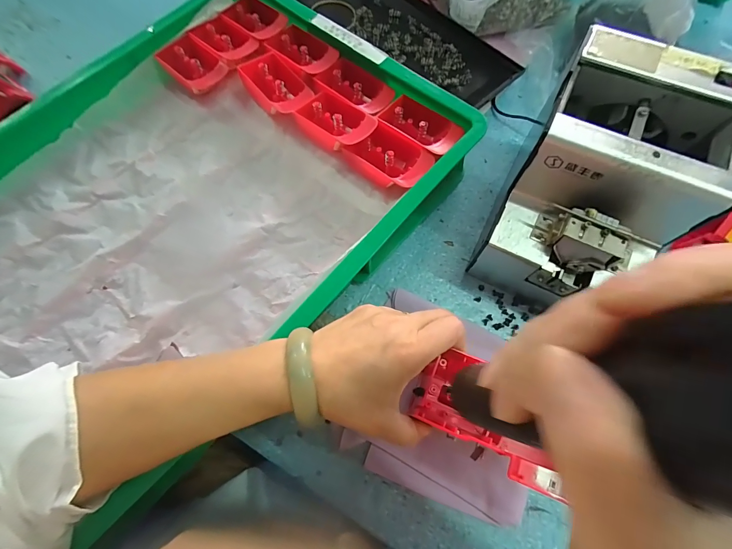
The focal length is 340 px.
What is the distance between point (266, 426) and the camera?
0.303 m

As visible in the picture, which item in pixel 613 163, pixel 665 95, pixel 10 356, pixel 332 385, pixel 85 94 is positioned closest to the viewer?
pixel 332 385

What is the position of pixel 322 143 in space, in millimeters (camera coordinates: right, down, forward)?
(-45, -136, 348)

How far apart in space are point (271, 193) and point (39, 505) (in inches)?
10.78

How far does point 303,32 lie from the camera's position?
38.6 cm

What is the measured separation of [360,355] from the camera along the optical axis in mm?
213

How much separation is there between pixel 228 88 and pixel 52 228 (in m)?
0.235

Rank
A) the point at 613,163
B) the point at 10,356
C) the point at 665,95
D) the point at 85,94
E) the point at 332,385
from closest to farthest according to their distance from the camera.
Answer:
the point at 332,385
the point at 613,163
the point at 665,95
the point at 10,356
the point at 85,94

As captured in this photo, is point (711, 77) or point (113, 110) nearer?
point (711, 77)

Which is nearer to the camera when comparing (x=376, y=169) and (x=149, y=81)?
(x=376, y=169)

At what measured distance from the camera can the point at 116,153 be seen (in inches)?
14.39

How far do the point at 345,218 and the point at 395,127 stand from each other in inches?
4.12

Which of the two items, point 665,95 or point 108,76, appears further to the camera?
point 108,76

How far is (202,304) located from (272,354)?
12.8 centimetres

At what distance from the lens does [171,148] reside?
0.367 meters

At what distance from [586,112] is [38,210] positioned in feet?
1.778

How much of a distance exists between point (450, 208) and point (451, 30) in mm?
261

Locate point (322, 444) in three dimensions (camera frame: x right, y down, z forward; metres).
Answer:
(-0.038, 0.151, 0.299)

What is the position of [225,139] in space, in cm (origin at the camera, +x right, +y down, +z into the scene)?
(-15.5, -14.9, 37.1)

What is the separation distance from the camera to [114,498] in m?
0.215

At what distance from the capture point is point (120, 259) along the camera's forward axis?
0.322m

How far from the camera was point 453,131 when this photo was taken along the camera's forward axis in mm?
325

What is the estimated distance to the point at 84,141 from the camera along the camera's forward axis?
1.219ft
